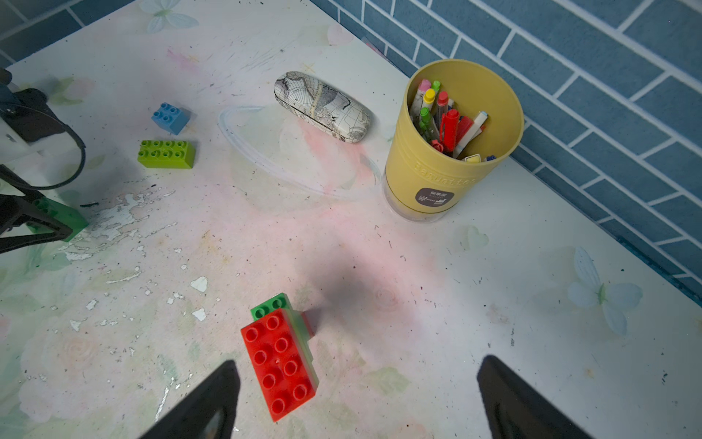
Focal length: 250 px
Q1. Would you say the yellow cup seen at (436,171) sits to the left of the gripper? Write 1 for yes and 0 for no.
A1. 0

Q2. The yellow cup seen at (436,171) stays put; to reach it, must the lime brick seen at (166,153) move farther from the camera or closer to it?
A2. closer

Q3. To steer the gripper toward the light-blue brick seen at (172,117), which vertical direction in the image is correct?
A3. up

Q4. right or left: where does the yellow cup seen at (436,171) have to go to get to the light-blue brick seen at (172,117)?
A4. left

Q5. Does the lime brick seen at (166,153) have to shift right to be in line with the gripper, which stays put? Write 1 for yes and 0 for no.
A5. 1

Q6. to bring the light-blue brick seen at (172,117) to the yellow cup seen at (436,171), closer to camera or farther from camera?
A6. closer

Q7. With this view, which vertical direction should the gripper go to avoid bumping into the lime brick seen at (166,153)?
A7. down

